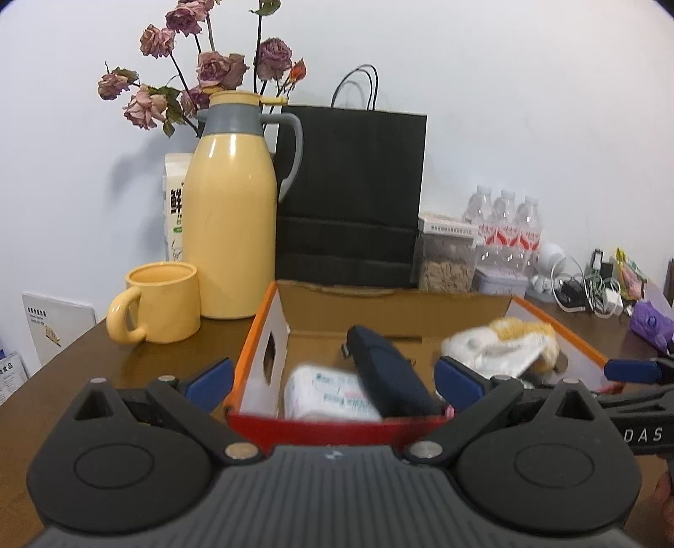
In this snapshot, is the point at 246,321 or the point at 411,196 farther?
the point at 411,196

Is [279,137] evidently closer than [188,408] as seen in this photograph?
No

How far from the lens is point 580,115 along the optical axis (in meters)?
0.54

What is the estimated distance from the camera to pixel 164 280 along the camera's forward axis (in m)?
0.39

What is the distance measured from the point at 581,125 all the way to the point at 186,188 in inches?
35.28

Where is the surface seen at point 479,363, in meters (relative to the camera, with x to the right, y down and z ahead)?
(0.142, 0.080, 0.280)

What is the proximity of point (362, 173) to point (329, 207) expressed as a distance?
0.08m

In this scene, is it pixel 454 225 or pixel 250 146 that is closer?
pixel 250 146

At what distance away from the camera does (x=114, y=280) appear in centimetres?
68.6

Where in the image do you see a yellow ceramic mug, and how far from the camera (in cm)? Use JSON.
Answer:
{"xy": [162, 302], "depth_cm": 32.3}

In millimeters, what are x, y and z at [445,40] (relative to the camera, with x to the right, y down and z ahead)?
(242, -532, 514)

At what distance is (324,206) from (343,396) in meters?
0.38

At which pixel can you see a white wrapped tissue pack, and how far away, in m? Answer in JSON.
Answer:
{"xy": [329, 392], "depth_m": 0.211}

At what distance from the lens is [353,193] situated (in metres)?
0.52

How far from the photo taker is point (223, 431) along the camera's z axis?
0.07 meters

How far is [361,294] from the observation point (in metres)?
0.38

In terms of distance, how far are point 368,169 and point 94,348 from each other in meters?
0.49

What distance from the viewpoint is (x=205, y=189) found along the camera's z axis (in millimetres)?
367

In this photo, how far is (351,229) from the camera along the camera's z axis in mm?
532
